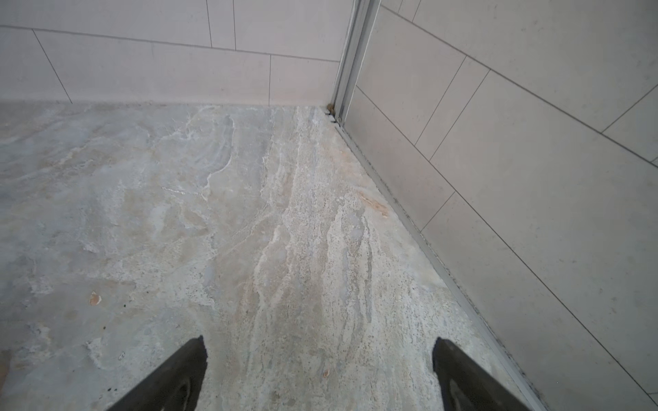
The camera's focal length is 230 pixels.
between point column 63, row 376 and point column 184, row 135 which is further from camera Point column 184, row 135
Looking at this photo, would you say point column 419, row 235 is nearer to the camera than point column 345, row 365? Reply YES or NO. NO
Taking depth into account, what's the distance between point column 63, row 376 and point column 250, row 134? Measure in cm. ~32.6cm
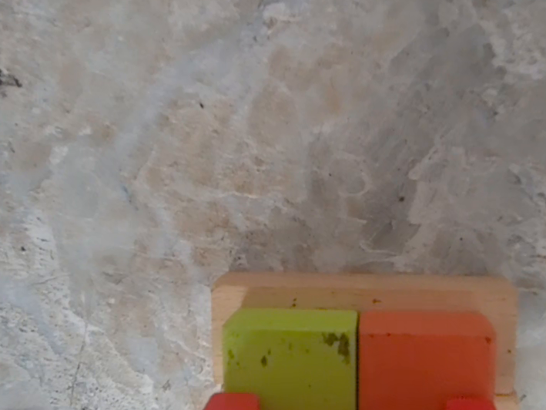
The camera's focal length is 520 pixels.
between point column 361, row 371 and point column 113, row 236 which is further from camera Point column 113, row 236
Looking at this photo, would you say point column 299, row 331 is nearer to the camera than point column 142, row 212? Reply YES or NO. YES
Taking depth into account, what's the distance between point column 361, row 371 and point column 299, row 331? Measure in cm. ~1.6cm
